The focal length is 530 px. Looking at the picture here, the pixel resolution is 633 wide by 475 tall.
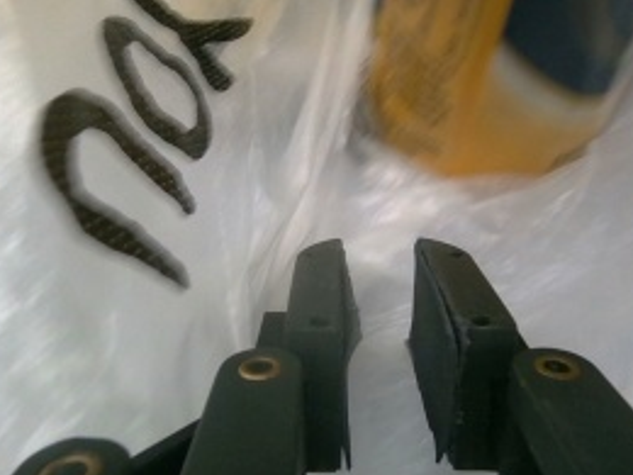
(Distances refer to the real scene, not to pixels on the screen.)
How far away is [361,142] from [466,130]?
0.089 ft

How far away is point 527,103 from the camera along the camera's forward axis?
102 millimetres

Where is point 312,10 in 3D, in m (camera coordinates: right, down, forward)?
(-0.001, -0.064, 0.151)

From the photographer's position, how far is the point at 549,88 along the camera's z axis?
3.87 inches

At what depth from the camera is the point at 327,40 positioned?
0.477 feet

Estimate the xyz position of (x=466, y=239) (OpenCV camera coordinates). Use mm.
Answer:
(35, 1, 122)

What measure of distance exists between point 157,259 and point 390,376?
2.51 inches

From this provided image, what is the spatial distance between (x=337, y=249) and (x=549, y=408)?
5.1cm

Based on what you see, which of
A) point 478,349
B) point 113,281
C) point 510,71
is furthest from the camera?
point 113,281

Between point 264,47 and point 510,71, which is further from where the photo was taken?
point 264,47

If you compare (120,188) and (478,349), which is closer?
(478,349)

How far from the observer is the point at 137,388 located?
12.1cm

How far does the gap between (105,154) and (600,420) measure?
0.428 ft

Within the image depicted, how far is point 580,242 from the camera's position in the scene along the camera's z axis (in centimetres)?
12.2

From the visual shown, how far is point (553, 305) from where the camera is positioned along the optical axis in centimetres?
11.8

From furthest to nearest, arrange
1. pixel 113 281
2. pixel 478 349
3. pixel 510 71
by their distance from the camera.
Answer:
pixel 113 281 > pixel 510 71 > pixel 478 349

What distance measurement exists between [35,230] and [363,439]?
9.4 centimetres

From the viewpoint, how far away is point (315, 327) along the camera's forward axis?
79 mm

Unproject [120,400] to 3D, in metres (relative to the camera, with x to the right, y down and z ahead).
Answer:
(-0.044, 0.037, 0.119)

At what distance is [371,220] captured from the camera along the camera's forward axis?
4.95 inches

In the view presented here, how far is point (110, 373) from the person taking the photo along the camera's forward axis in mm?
122

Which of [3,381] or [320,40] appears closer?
[3,381]

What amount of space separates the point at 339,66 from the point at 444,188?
0.145 ft
